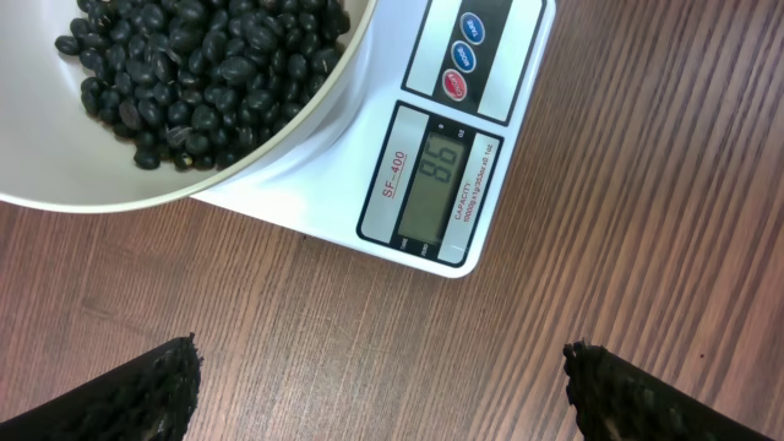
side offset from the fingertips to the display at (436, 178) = 0.8 inches to the right
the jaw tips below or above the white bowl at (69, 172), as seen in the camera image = below
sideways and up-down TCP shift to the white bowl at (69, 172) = 4.4 inches to the left, 1.1 inches up
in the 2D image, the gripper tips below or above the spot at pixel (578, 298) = below
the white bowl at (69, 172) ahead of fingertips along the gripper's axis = 2.4 inches
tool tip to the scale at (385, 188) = 4.2 inches
